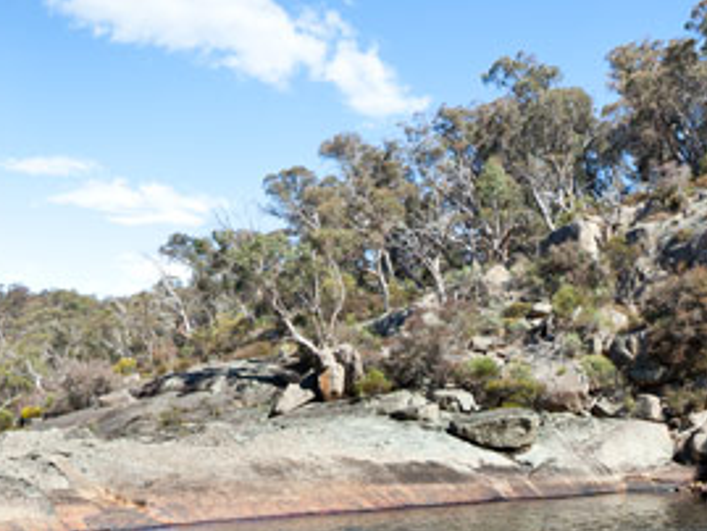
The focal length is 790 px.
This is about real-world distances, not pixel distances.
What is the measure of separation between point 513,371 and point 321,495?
15008 millimetres

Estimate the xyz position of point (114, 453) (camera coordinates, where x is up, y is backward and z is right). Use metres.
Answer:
(-7.51, -33.05, -9.00)

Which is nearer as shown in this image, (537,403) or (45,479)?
(45,479)

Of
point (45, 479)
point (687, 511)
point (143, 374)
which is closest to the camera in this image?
point (687, 511)

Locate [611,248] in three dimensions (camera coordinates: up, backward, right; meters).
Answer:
(1.25, -56.75, 19.67)

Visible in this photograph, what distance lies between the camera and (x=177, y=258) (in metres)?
82.7

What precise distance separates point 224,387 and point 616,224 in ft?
119

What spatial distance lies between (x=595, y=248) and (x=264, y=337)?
100 feet

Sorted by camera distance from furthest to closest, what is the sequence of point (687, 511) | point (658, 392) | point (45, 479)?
point (658, 392)
point (45, 479)
point (687, 511)

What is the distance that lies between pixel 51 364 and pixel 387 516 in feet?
179

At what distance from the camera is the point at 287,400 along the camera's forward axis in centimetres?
4371

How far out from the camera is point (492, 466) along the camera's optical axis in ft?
112

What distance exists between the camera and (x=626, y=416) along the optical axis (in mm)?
38496

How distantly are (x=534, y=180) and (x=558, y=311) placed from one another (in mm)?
29322

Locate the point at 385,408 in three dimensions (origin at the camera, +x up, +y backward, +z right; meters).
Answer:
(-7.30, -39.91, 1.97)

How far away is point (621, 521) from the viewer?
938 inches

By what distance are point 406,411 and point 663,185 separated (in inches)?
1551

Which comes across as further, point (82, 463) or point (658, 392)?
point (658, 392)

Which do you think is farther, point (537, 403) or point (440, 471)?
point (537, 403)

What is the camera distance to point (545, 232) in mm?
75978

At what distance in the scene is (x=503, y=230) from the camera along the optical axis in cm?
7624

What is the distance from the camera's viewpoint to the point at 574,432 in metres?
36.5

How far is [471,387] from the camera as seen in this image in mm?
43105
